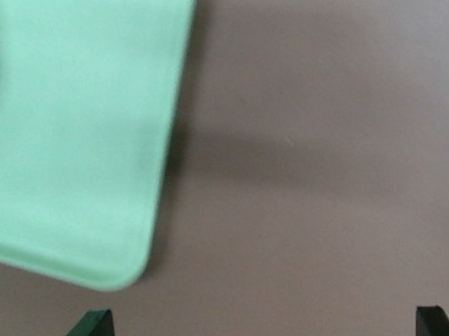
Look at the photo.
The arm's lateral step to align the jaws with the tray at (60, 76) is 14.5cm left.
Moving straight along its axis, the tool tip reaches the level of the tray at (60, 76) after 18.3cm.
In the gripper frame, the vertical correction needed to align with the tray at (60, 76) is 7.5cm up.
